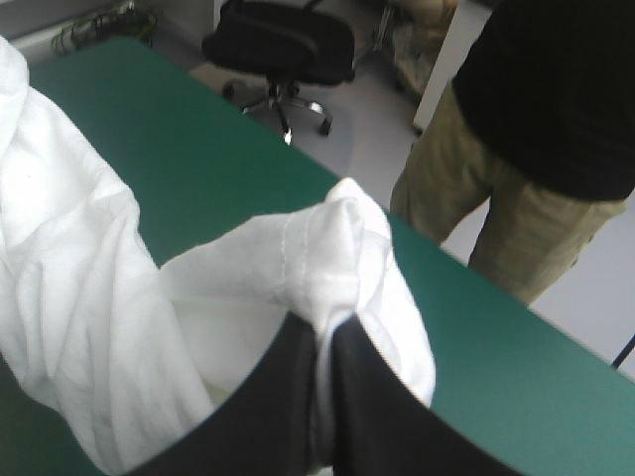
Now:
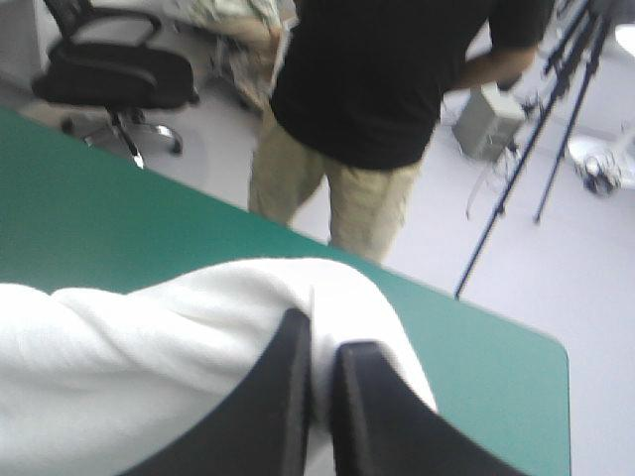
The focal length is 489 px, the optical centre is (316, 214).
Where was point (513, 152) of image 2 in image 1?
out of view
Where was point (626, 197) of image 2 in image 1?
out of view
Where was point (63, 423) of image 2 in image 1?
out of view
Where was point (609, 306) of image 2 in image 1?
out of view
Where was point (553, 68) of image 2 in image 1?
out of view
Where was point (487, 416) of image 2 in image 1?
out of view
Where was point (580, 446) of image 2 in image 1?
out of view
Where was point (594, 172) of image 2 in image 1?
out of view
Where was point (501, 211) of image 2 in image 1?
out of view
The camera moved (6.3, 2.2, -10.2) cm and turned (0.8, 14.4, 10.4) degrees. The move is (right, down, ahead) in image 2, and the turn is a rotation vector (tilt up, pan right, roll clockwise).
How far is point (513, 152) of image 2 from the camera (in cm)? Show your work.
In image 1: out of view, so can't triangulate
Depth ≈ 273.0 cm
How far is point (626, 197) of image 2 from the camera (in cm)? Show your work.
In image 1: out of view, so can't triangulate
Depth ≈ 274.2 cm
